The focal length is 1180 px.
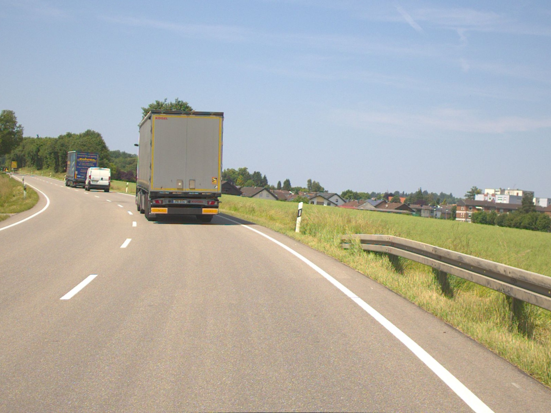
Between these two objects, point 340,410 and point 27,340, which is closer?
point 340,410

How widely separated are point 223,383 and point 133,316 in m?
4.55

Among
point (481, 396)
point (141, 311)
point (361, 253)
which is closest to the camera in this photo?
point (481, 396)

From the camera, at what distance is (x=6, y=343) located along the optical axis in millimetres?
11315

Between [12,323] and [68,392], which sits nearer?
[68,392]

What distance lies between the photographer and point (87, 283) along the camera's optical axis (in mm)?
17727

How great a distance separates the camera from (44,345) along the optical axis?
36.5ft

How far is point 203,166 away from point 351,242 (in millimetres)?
15229

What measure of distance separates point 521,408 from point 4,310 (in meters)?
7.64

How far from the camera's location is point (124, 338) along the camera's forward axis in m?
11.6

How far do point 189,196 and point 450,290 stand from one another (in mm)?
28418

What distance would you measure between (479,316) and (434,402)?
15.5 feet

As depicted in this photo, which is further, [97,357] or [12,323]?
[12,323]

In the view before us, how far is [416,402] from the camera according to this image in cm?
835

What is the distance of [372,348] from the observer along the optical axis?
1107 centimetres

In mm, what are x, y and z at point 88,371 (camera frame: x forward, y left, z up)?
(9550, 1514, -1329)

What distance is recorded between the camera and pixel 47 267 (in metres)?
20.8

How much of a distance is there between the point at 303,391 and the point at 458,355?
2449 mm

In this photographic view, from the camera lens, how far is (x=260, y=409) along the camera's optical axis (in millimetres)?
8148

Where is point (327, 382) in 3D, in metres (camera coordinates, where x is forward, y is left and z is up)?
(9.21, -0.41, -1.36)

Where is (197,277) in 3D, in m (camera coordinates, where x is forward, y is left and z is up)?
(18.76, 1.23, -1.13)

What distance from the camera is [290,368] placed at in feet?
32.6

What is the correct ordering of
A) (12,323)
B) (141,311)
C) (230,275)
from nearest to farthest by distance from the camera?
(12,323) < (141,311) < (230,275)
